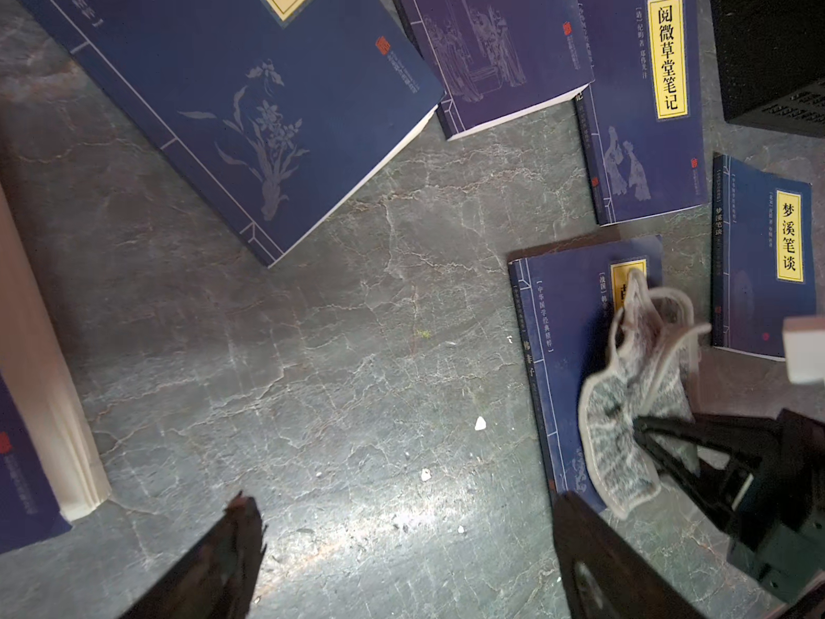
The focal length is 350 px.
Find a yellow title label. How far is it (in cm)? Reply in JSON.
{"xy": [787, 201], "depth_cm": 38.8}
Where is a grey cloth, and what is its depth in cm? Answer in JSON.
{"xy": [650, 369], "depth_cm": 25.1}
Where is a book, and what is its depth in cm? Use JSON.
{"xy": [281, 97], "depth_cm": 18.4}
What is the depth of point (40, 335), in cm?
14.8
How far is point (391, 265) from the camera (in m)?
0.221
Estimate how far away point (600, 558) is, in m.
0.073
